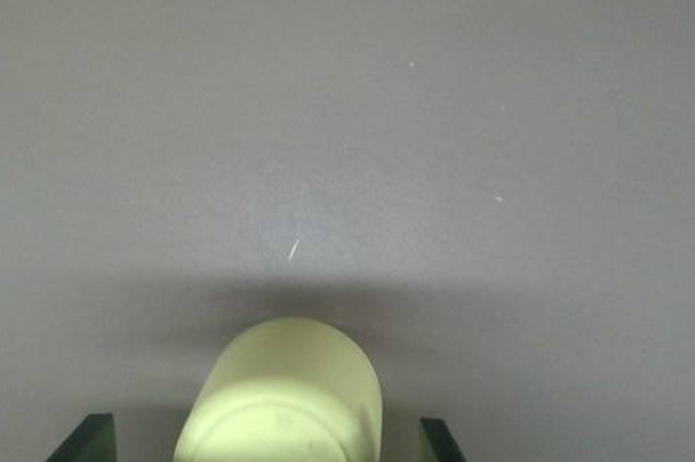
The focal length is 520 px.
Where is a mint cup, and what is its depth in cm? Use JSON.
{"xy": [277, 453], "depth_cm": 13.7}
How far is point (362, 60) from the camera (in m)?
0.225
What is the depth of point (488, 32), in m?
0.223
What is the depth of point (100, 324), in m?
0.224
